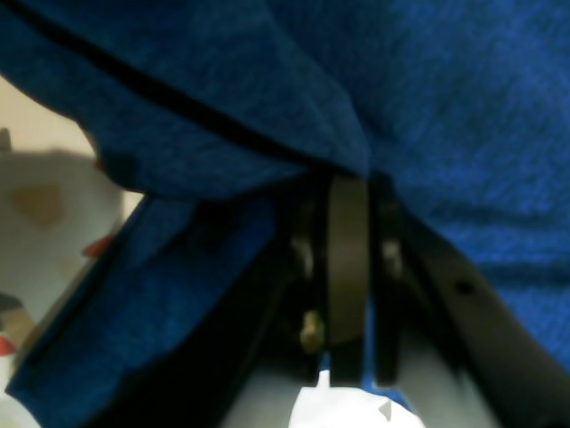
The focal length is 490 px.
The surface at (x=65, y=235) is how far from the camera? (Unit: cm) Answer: Somewhere near 14.1 centimetres.
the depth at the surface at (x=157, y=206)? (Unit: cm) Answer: The camera is 13.1 centimetres from the surface at (x=157, y=206).
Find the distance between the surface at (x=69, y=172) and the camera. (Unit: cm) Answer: Depth: 13.8 centimetres.
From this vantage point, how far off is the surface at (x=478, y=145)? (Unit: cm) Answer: It's about 12.0 centimetres away.
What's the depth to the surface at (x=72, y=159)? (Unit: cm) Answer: 13.8 centimetres.
